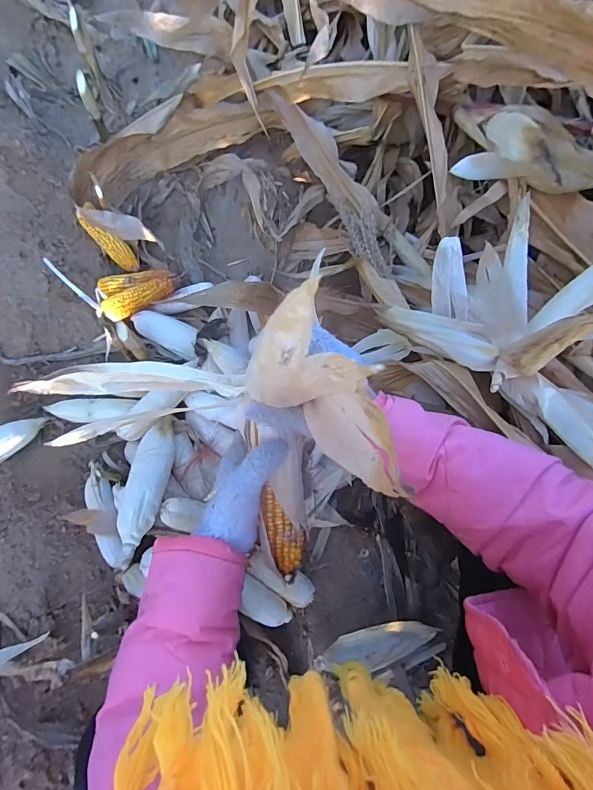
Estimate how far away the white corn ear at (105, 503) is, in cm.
74.7
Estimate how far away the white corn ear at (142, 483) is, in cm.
72.5
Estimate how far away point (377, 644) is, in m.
0.711
